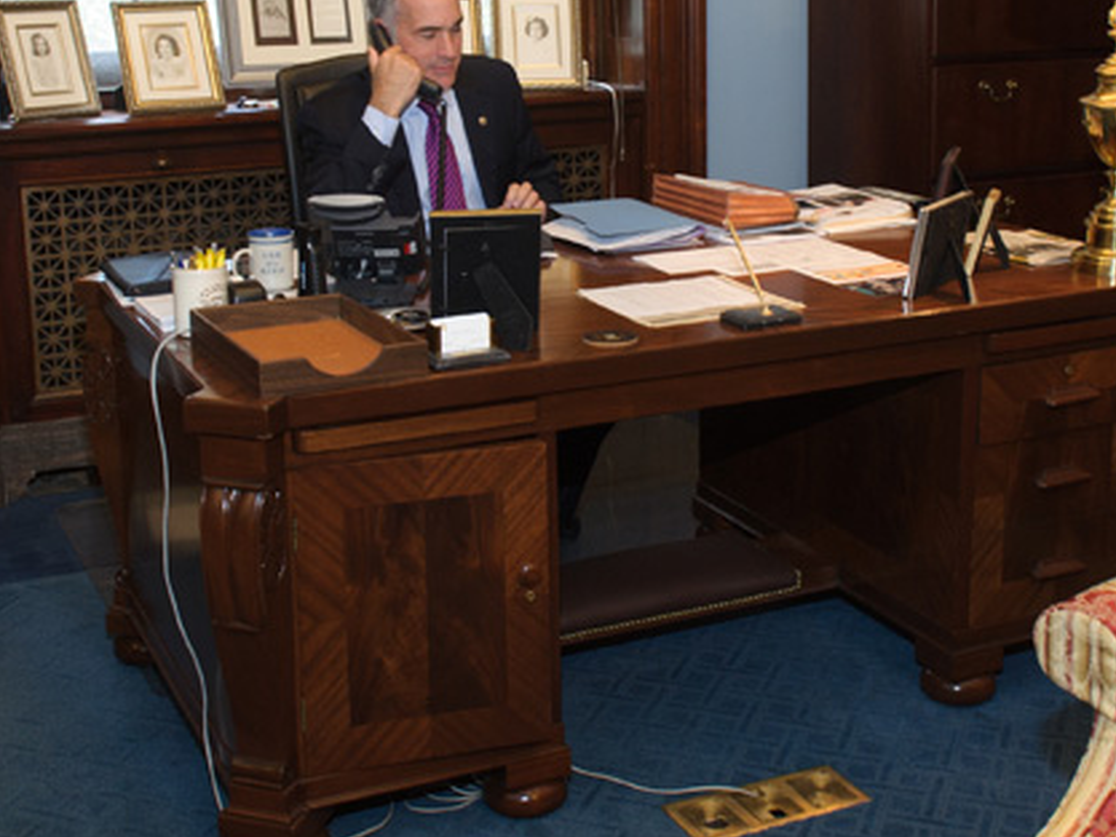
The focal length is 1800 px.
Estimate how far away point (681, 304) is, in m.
2.854
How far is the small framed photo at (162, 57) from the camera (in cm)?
431.2
